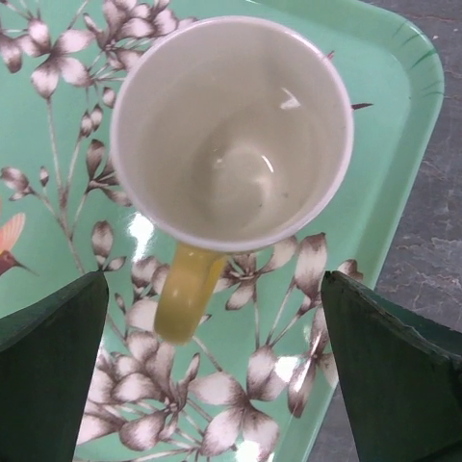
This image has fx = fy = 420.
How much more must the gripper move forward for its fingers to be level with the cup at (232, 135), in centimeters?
10.5cm.
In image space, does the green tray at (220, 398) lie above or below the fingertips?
Below.
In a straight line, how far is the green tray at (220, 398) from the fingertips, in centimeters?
11.0cm.
